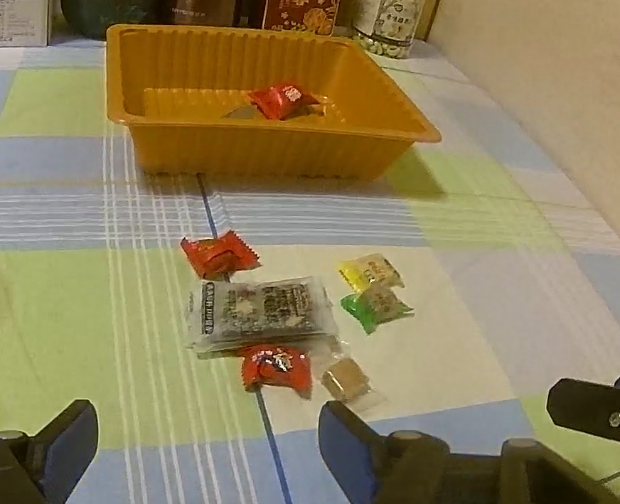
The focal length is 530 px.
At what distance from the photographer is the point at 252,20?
27.37 inches

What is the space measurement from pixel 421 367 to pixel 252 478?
0.443 ft

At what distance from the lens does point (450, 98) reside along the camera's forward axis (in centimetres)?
69.1

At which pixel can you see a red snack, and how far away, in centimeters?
[279,100], 51.2 centimeters

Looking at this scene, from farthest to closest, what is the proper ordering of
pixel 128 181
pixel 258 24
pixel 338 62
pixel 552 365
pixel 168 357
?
pixel 258 24 → pixel 338 62 → pixel 128 181 → pixel 552 365 → pixel 168 357

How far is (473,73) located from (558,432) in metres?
0.612

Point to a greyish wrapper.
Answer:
(240, 113)

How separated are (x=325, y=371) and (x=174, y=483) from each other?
11.2 centimetres

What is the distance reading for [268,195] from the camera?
421 mm

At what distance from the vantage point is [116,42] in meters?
0.443

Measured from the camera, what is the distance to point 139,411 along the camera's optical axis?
255 mm

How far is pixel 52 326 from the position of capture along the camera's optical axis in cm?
27.7

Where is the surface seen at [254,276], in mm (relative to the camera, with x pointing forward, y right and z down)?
(350, -37, 16)

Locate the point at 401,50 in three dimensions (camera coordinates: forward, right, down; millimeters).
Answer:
(746, 145, -298)

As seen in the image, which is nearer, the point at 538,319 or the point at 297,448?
the point at 297,448

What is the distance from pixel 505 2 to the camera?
68.7cm

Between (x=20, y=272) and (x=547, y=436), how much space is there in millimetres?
359

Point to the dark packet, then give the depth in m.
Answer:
(260, 315), 0.299 m

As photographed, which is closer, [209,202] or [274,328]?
[274,328]

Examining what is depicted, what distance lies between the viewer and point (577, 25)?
1.883 ft
